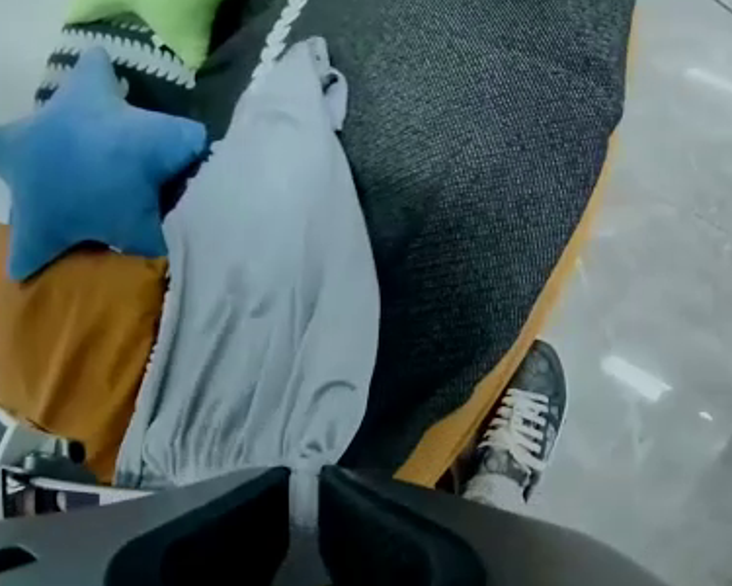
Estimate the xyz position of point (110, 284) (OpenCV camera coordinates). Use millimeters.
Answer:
(-347, -19, 312)

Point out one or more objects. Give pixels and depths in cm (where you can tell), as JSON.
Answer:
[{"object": "blue star cushion", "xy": [86, 168], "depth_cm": 25.7}, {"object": "shorts", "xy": [260, 305]}, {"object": "sneaker", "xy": [518, 413]}]

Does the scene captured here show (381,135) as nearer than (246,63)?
Yes

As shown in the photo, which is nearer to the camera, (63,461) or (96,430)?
(63,461)

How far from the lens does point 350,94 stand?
0.18 metres

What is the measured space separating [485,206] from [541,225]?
0.03m

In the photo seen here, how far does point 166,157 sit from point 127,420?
409 mm

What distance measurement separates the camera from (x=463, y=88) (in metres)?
0.14

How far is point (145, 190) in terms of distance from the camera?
0.33 m

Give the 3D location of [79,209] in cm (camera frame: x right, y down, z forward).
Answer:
(-36.5, -12.1, 26.9)

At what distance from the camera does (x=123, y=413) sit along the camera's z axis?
1.084 ft

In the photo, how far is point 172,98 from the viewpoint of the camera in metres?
0.39

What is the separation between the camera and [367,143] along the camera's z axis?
16.9 cm

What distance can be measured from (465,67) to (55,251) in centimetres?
50.0

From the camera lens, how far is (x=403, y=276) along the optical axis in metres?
0.15

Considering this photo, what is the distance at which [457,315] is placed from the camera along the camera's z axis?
0.14 meters

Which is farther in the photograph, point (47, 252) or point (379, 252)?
point (47, 252)

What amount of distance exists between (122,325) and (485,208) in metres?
0.44
